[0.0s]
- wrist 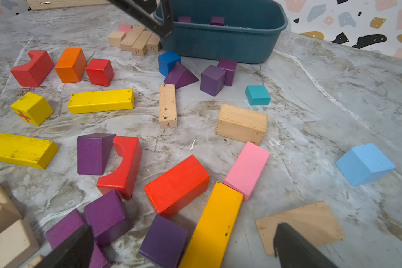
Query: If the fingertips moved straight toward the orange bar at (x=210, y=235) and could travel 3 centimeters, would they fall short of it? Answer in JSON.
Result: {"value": true}
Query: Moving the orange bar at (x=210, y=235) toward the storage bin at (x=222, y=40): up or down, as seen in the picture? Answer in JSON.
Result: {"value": "up"}
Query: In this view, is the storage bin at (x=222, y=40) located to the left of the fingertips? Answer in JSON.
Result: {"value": false}
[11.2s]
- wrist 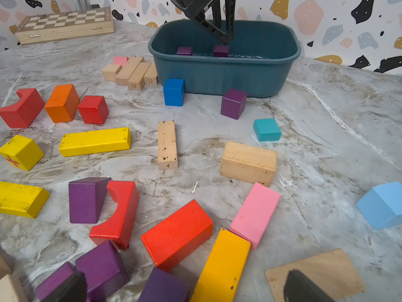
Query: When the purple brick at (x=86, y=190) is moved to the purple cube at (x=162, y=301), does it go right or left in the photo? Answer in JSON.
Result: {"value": "right"}
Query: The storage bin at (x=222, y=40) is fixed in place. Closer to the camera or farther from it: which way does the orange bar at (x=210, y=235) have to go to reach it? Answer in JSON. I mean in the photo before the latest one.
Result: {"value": "farther"}
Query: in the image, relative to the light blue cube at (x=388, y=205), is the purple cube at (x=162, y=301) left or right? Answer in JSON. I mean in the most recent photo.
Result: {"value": "left"}
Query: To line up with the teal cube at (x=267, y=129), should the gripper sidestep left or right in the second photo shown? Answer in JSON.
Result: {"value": "right"}
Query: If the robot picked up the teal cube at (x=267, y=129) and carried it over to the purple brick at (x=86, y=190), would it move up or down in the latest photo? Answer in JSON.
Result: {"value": "down"}
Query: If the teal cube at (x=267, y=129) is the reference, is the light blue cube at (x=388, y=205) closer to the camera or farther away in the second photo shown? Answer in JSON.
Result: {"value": "closer"}
